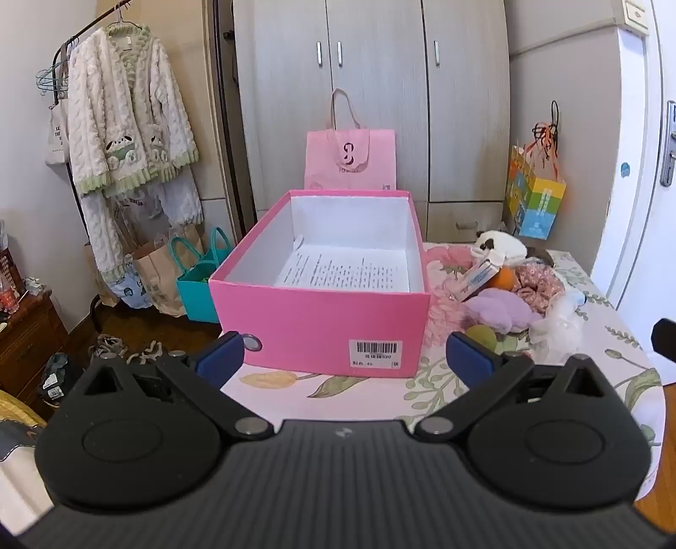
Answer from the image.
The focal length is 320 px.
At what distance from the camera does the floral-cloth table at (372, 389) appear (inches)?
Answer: Maybe 11.5 inches.
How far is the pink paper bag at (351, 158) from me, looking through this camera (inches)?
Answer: It's 40.8 inches away.
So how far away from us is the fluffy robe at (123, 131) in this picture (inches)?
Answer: 32.1 inches, roughly.
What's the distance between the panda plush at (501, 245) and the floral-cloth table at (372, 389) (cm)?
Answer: 28.2 centimetres
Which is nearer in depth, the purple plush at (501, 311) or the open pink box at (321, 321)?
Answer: The open pink box is in front.
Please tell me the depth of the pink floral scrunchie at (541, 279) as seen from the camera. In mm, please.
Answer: I'd estimate 375 millimetres.
